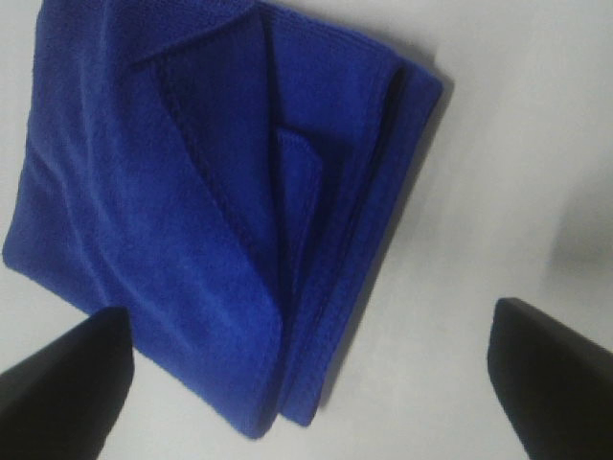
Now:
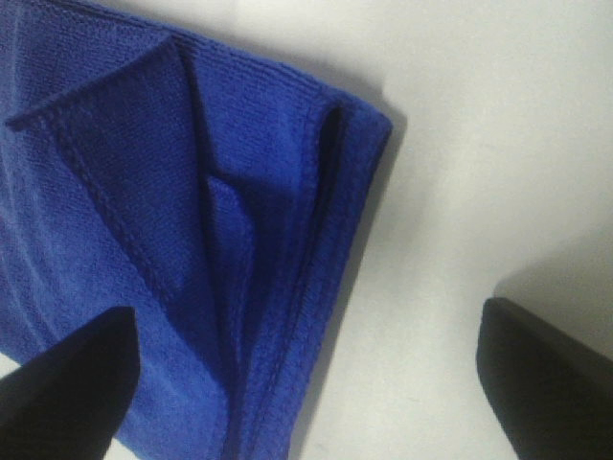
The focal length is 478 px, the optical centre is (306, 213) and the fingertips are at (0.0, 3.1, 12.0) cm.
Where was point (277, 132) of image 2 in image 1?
[344, 90]
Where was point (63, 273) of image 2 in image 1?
[134, 214]
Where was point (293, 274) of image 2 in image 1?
[346, 216]
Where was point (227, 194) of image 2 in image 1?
[297, 142]
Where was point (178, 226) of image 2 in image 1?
[253, 169]
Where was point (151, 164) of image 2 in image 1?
[233, 113]
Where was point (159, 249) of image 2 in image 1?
[236, 188]
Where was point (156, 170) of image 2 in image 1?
[236, 118]
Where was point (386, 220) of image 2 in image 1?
[430, 172]
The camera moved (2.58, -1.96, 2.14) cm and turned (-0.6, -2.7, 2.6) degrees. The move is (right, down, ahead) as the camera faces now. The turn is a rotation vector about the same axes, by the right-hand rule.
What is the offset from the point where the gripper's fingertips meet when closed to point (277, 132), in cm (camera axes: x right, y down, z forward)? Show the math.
Match in image 1: (344, 90)
Lens distortion: small
Without the rotation = (344, 90) rotated by (0.6, 2.7, -2.6) degrees = (361, 82)
Parallax in x = 361 - 277 = 84 px
Pixels from centre = 361 - 306 = 55 px
Depth = (focal length × move right - pixels from centre × move ahead) / parallax = (478 × 2.58 - 55 × 2.14) / 84 = (1233.24 - 117.7) / 84 = 1115.54 / 84 = 13.3 cm
Right of the camera = (x - centre x) × depth / focal length = (277 - 306) × 13.3 / 478 = -0.8 cm
Down from the camera = (y - centre y) × depth / focal length = (132 - 213) × 13.3 / 478 = -2.3 cm
From the fingertips = (right, down, depth) - fingertips = (-0.8, -2.3, 13.3) - (0.0, 3.1, 12.0) = (-0.8, -5.4, 1.3) cm
Would the fingertips close on that exact spot? no
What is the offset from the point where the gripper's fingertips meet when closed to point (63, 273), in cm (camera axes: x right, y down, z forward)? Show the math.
Match in image 1: (134, 214)
Lens distortion: small
Without the rotation = (134, 214) rotated by (0.6, 2.7, -2.6) degrees = (159, 216)
Parallax in x = 159 - 63 = 96 px
Pixels from centre = 159 - 306 = -147 px
Depth = (focal length × move right - pixels from centre × move ahead) / parallax = (478 × 2.58 - (-147) × 2.14) / 96 = (1233.24 - (-314.58)) / 96 = 1547.82 / 96 = 16.1 cm
Right of the camera = (x - centre x) × depth / focal length = (63 - 306) × 16.1 / 478 = -8.2 cm
Down from the camera = (y - centre y) × depth / focal length = (273 - 213) × 16.1 / 478 = 2.0 cm
From the fingertips = (right, down, depth) - fingertips = (-8.2, 2.0, 16.1) - (0.0, 3.1, 12.0) = (-8.2, -1.1, 4.1) cm
Would the fingertips close on that exact spot? no
